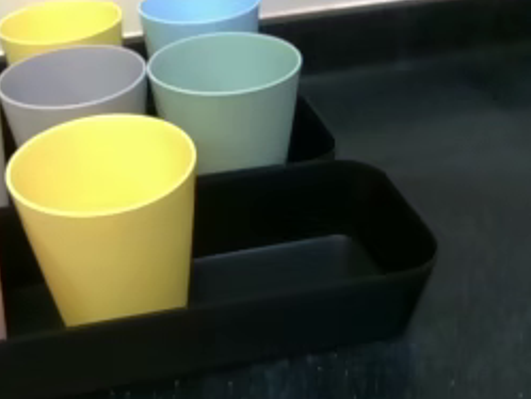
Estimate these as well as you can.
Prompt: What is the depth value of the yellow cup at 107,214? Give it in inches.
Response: 9.7 inches.

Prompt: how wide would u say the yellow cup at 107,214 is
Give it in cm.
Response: 6.6 centimeters.

